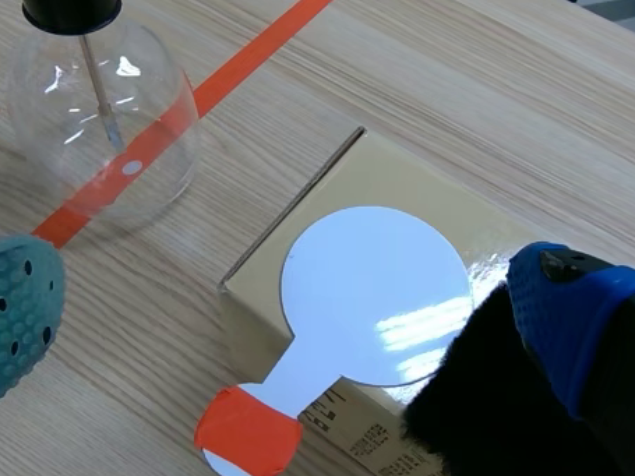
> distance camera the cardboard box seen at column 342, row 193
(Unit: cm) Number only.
22.0
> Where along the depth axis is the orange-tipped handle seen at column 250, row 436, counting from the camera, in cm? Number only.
17.0
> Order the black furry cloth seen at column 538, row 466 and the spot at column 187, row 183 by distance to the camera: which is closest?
black furry cloth seen at column 538, row 466
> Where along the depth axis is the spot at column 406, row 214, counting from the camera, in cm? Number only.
21.5
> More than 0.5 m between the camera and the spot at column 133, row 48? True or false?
false
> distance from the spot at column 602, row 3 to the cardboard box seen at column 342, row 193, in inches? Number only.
65.4
